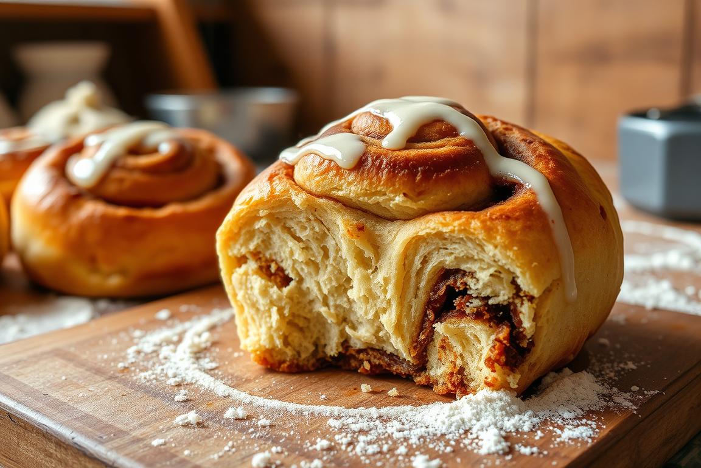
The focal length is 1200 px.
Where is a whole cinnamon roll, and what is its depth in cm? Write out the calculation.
Pixel: (422, 251)
Endpoints: (220, 251), (621, 248)
Span in pixels = sqrt((621 - 220)^2 + (251 - 248)^2) = 401 px
Actual span: about 10.0 cm
Distance = focal length * actual span / span in pixels = 1200 * 10.0 / 401 = 29.9 cm
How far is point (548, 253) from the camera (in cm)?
28.1
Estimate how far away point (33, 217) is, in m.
0.390
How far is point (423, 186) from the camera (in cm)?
28.8
